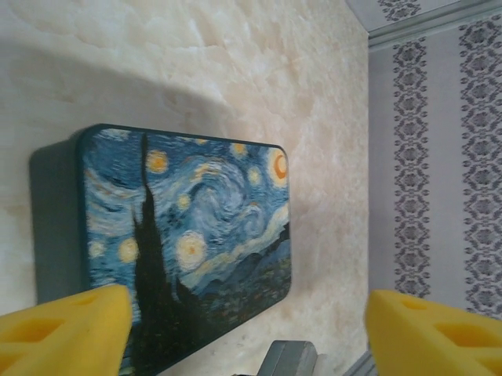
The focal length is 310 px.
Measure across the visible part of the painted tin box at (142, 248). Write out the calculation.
Real size: about 18.2 cm
Opposite edges: (35, 252), (290, 244)
Size in the image = sqrt((290 - 35)^2 + (252 - 244)^2) = 255 px
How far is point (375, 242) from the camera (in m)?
0.73
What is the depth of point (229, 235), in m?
0.21
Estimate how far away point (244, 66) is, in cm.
34.5
